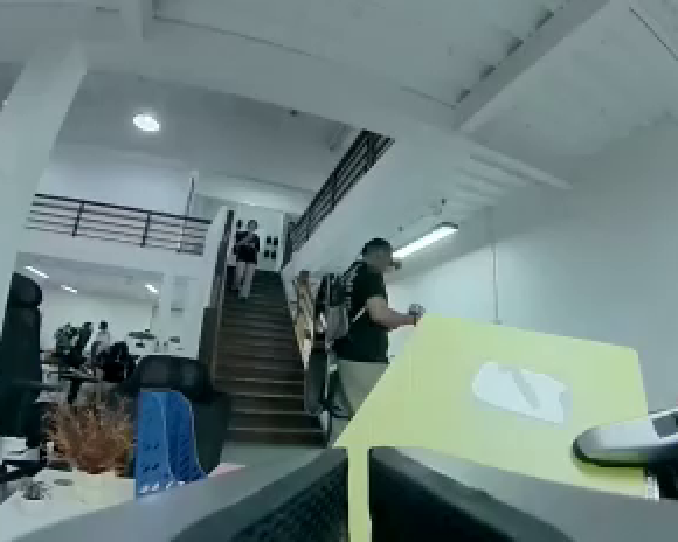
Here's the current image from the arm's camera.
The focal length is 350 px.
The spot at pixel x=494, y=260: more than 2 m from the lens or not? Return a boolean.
true
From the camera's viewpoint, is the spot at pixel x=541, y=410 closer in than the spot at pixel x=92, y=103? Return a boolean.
true
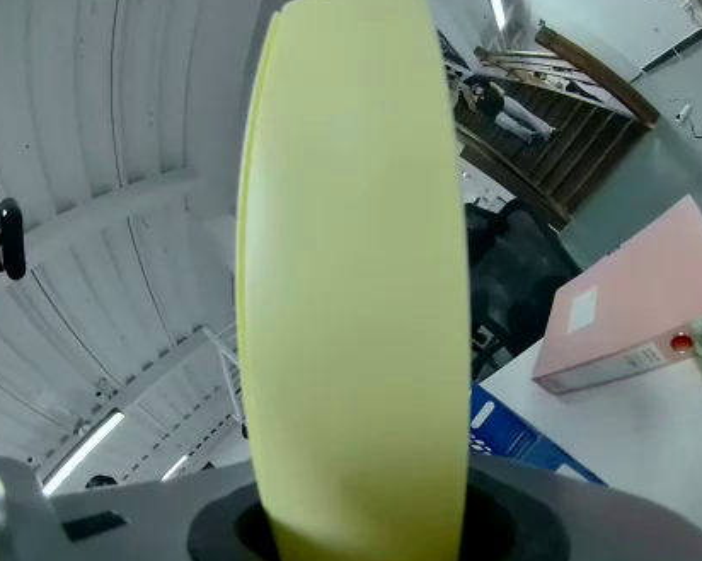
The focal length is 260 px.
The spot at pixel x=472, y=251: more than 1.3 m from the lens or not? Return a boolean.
false
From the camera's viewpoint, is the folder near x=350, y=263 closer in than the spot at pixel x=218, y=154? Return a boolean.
true
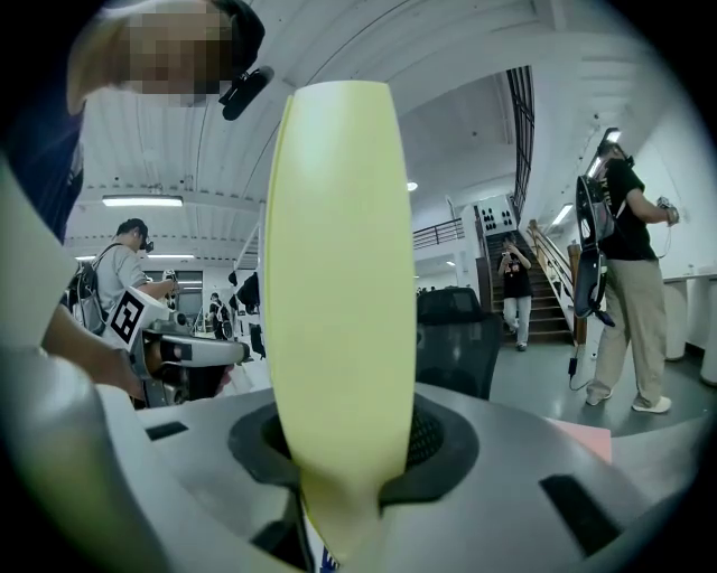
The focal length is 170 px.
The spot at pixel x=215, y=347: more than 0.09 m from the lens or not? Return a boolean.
true
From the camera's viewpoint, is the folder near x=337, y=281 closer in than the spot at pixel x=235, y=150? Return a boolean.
true
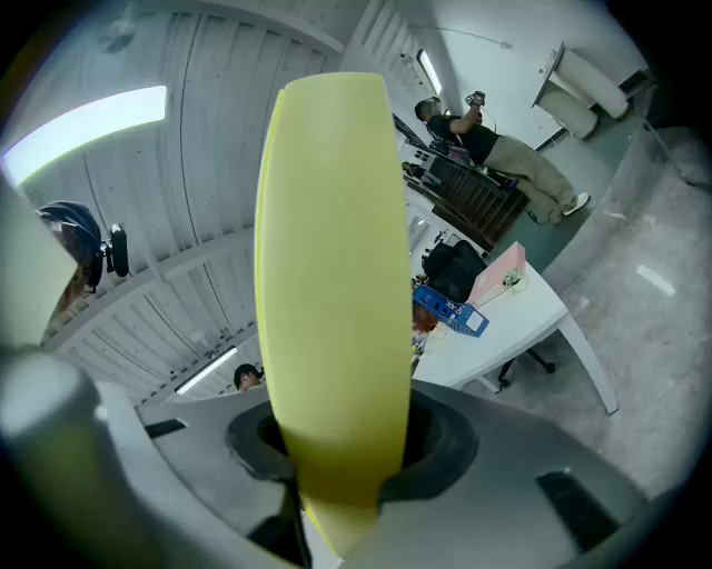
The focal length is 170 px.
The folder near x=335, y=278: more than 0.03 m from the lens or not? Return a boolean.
true
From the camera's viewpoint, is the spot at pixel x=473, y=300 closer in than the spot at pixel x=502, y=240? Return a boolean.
true
